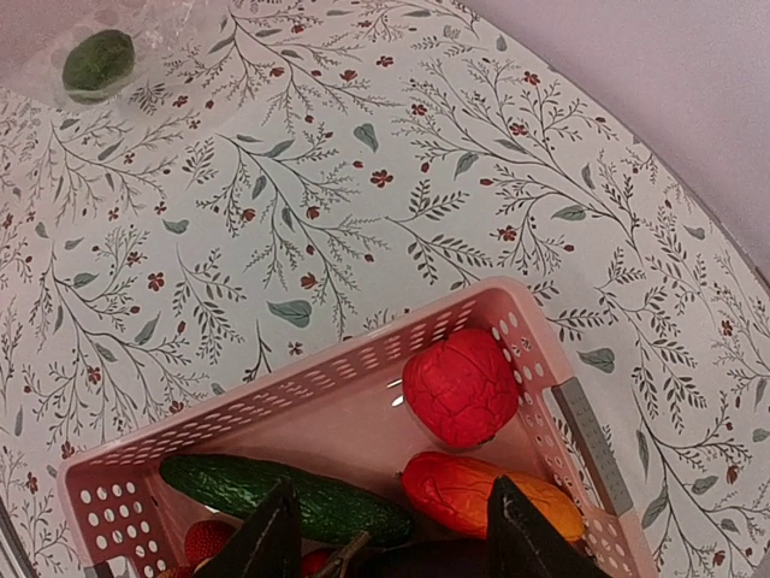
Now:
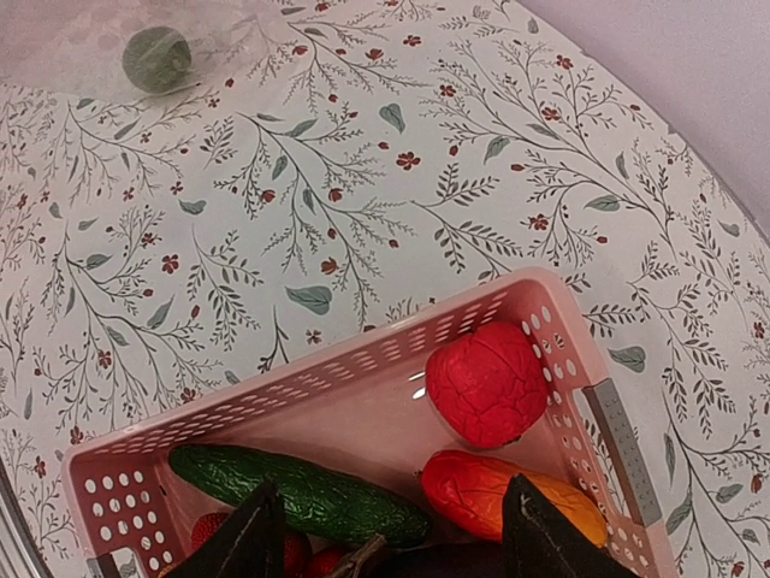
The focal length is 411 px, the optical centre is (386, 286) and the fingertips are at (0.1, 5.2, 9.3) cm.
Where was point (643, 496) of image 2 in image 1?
[613, 487]
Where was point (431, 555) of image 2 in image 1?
[415, 553]
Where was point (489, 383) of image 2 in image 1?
[461, 386]
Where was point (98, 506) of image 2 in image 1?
[93, 516]
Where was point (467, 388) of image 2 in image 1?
[441, 391]
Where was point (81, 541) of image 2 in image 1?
[76, 553]
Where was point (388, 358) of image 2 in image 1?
[366, 366]
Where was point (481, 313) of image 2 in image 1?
[453, 321]
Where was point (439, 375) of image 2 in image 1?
[415, 380]
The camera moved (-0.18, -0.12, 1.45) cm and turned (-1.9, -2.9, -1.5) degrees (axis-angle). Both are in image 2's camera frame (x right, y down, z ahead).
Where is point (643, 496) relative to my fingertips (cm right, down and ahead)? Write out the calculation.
Match in image 1: (613, 487)
Lens distortion: too large to triangulate
Depth ≈ 15.1 cm
Right of the camera ≈ 12.2 cm
Down from the camera ≈ 10.0 cm
Offset = (right, down, depth) − fingertips = (12.2, 10.0, 15.1) − (0.1, 5.2, 9.3) = (12.1, 4.8, 5.8) cm
Between the fingers? no
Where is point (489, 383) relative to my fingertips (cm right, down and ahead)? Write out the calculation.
Match in image 1: (461, 386)
Lens distortion: small
Without the rotation = (461, 386) rotated by (1.9, 2.9, 1.5) degrees = (480, 375)
Parallax in x = 480 − 489 = -9 px, too small to triangulate
Depth ≈ 19.1 cm
Right of the camera ≈ 4.9 cm
Down from the camera ≈ 4.7 cm
Offset = (right, down, depth) − fingertips = (4.9, 4.7, 19.1) − (0.1, 5.2, 9.3) = (4.8, -0.5, 9.8) cm
Between the fingers? no
